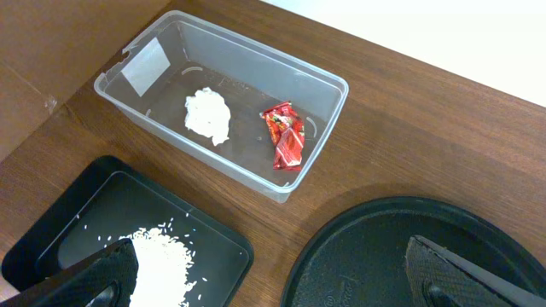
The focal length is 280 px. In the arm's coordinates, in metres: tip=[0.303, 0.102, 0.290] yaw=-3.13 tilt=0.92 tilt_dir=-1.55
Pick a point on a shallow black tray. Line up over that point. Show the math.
Shallow black tray: at (77, 205)
Going straight down, the gripper lands at: (273, 280)
Offset right in the image ≈ -0.280 m
Offset up in the image ≈ 0.093 m
Image right, in the arm's axes = (cos(yaw), sin(yaw)) = (cos(-3.13), sin(-3.13)) = (-1.000, -0.012)
Image up, in the arm's axes = (-sin(yaw), cos(yaw)) = (0.012, -1.000)
Move = offset right × image right + offset up × image up = -0.280 × (-1.000, -0.012) + 0.093 × (0.012, -1.000) = (0.281, -0.090) m
Target = tip + move = (0.303, 0.102) + (0.281, -0.090) = (0.584, 0.012) m
Length of the move = √(0.281² + (-0.090)²) = 0.295 m
Already lined up (within 0.02 m)? 0.295 ≥ 0.02, so no
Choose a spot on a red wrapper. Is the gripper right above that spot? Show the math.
Red wrapper: at (286, 136)
Going straight down, the gripper lands at: (273, 280)
Offset right in the image ≈ 0.017 m
Offset up in the image ≈ 0.198 m
Image right, in the arm's axes = (cos(yaw), sin(yaw)) = (cos(-3.13), sin(-3.13)) = (-1.000, -0.012)
Image up, in the arm's axes = (-sin(yaw), cos(yaw)) = (0.012, -1.000)
Move = offset right × image right + offset up × image up = 0.017 × (-1.000, -0.012) + 0.198 × (0.012, -1.000) = (-0.015, -0.198) m
Target = tip + move = (0.303, 0.102) + (-0.015, -0.198) = (0.288, -0.096) m
Length of the move = √((-0.015)² + (-0.198)²) = 0.199 m
Lined up (within 0.02 m)? 0.199 ≥ 0.02, so no
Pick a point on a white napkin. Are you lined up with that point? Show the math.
White napkin: at (209, 115)
Going straight down, the gripper lands at: (273, 280)
Offset right in the image ≈ -0.102 m
Offset up in the image ≈ 0.232 m
Image right, in the arm's axes = (cos(yaw), sin(yaw)) = (cos(-3.13), sin(-3.13)) = (-1.000, -0.012)
Image up, in the arm's axes = (-sin(yaw), cos(yaw)) = (0.012, -1.000)
Move = offset right × image right + offset up × image up = -0.102 × (-1.000, -0.012) + 0.232 × (0.012, -1.000) = (0.105, -0.231) m
Target = tip + move = (0.303, 0.102) + (0.105, -0.231) = (0.408, -0.129) m
Length of the move = √(0.105² + (-0.231)²) = 0.254 m
Lined up (within 0.02 m)? 0.254 ≥ 0.02, so no
